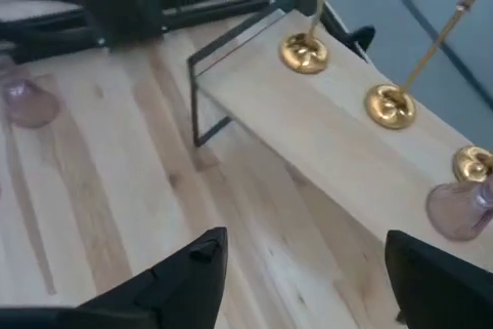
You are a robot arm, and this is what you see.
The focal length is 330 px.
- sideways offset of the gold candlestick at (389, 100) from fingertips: right: 132 mm
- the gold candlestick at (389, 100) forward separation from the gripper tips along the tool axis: 339 mm
